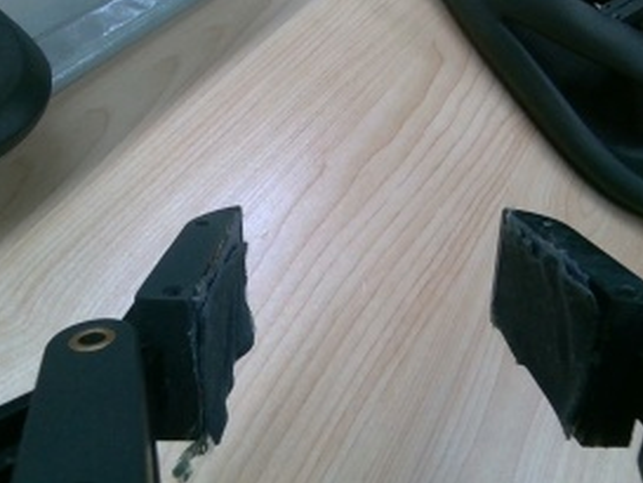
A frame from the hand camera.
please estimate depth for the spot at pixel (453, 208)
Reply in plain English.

The spot at pixel (453, 208) sits 26.0 centimeters from the camera.

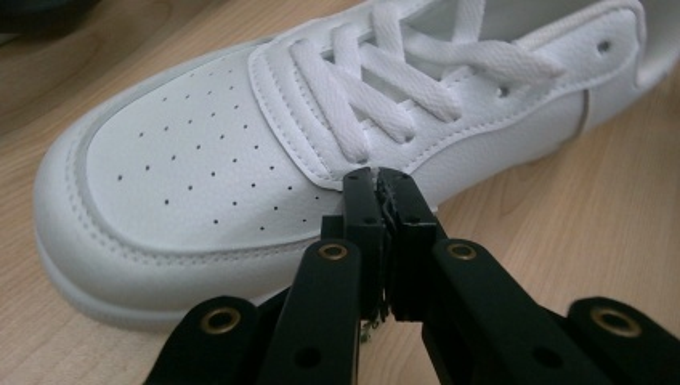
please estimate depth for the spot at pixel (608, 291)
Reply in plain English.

The spot at pixel (608, 291) sits 19.9 centimeters from the camera.

